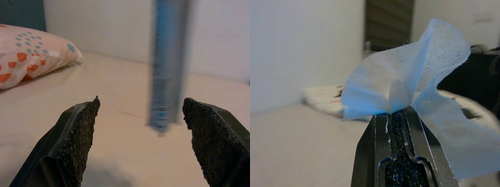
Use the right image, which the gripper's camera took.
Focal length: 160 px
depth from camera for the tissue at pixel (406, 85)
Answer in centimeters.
About 8.6 cm from the camera.
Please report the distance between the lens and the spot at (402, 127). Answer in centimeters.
I'd say 7.9 cm.
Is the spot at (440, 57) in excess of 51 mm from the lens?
yes
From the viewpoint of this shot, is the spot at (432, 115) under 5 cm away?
no
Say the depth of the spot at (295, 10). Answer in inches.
Estimated at 33.1 in.
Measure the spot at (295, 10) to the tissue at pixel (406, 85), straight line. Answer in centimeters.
roughly 97.7 cm
